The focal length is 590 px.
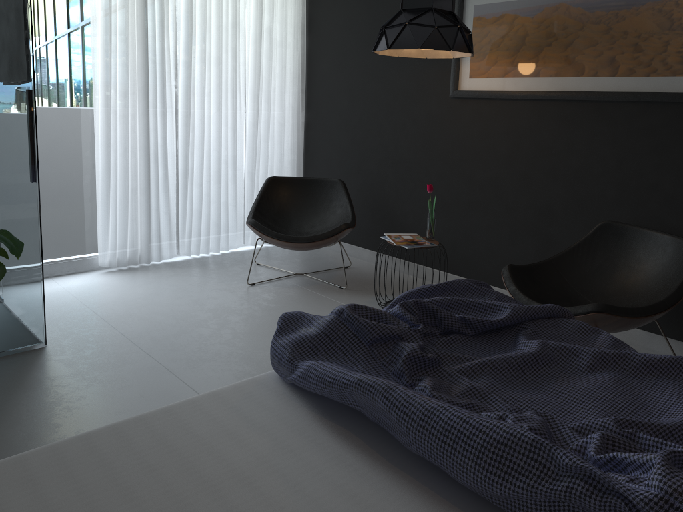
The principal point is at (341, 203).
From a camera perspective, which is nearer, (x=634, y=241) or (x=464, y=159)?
(x=634, y=241)

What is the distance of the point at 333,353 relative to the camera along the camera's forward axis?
1.68 m

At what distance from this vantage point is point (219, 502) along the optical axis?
122 cm

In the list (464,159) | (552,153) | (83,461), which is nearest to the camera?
(83,461)

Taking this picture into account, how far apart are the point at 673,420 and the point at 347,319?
0.86 metres

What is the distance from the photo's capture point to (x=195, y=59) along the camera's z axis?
14.7 feet

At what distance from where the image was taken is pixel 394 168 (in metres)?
4.51

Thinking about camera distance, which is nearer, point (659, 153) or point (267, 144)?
point (659, 153)

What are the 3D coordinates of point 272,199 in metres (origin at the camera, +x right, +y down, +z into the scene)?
(-0.53, -0.03, 4.51)

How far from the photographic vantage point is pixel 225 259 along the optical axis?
4.72 m

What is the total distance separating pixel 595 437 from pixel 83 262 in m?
3.84

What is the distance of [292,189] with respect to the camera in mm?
4600

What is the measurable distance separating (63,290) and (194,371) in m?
1.55

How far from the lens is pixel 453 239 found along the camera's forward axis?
4.14 m

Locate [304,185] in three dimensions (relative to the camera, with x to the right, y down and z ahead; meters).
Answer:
(-0.29, -0.14, 4.61)

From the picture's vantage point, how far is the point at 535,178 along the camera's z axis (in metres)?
3.64

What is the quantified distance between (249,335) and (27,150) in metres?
1.44

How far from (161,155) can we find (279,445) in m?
3.37

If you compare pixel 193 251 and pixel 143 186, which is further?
pixel 193 251

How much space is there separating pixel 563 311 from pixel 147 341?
2.10 meters

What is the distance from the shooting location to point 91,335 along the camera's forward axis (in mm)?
3119

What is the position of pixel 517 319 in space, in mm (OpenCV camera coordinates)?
(558, 367, 1871)

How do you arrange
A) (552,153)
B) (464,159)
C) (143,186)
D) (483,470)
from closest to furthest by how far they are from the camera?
(483,470) < (552,153) < (464,159) < (143,186)
